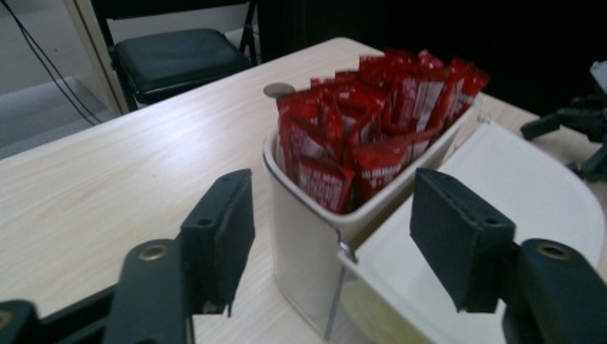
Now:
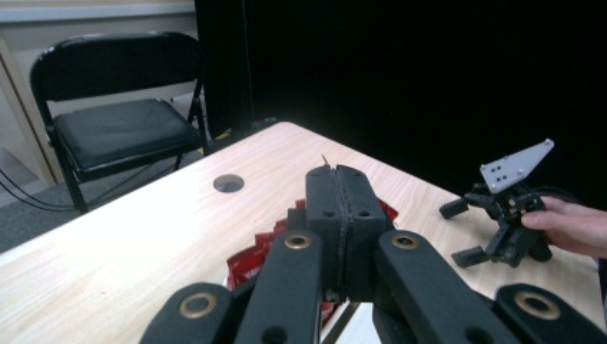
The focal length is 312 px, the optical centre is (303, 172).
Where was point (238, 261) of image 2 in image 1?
[288, 102]
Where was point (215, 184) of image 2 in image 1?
[265, 90]
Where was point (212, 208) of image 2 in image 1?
[262, 112]
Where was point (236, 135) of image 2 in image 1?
hidden
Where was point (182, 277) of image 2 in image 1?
[229, 169]
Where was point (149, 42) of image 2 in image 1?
out of view
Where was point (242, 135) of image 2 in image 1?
hidden
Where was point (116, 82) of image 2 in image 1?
[170, 0]
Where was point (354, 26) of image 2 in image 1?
out of view
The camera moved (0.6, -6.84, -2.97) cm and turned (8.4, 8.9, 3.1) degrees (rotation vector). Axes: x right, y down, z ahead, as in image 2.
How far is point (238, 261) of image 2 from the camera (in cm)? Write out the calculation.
Same point in image 1: (288, 102)
Lens distortion: small
Without the rotation = (288, 102) rotated by (-8.4, -8.9, -3.1) degrees = (237, 150)
Parallax in y = 150 − 261 = -111 px
Pixels from centre = 150 − 172 = -22 px
Depth = (focal length × move down − pixels from centre × move ahead) ÷ parallax = (312 × (-6.84) − (-22) × (-2.97)) ÷ (-111) = (-2134.08 − 65.34) ÷ (-111) = -2199.42 ÷ (-111) = 19.8 cm
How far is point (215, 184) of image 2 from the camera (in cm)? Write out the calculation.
Same point in image 1: (265, 90)
Lens distortion: small
Without the rotation = (265, 90) rotated by (-8.4, -8.9, -3.1) degrees = (213, 139)
Parallax in y = 139 − 184 = -45 px
Pixels from centre = 139 − 172 = -33 px
Depth = (focal length × move down − pixels from centre × move ahead) ÷ parallax = (312 × (-6.84) − (-33) × (-2.97)) ÷ (-45) = (-2134.08 − 98.01) ÷ (-45) = -2232.09 ÷ (-45) = 49.6 cm
